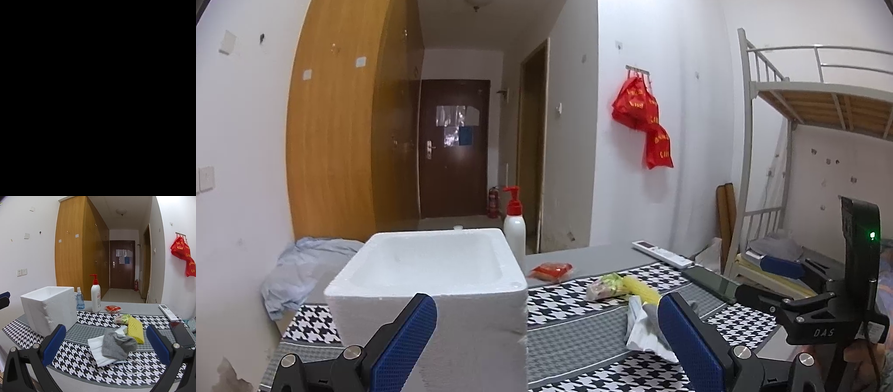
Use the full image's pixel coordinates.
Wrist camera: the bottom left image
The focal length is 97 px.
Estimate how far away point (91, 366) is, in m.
0.209
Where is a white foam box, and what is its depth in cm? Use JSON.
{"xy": [50, 310], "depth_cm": 26.3}
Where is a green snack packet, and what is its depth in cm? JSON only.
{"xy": [121, 318], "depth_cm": 39.7}
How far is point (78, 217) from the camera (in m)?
1.215
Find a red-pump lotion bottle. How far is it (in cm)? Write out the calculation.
Pixel: (96, 298)
Edges: (94, 274), (96, 312)
Span in pixels = √((96 − 94)² + (312 − 274)²) = 38 px
Physical span ≈ 20.2 cm
Distance = focal length × physical span ÷ span in pixels = 97 × 20.2 ÷ 38 = 51.6 cm
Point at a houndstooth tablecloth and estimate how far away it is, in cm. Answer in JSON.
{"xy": [74, 354], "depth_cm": 24.8}
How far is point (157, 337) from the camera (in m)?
0.079
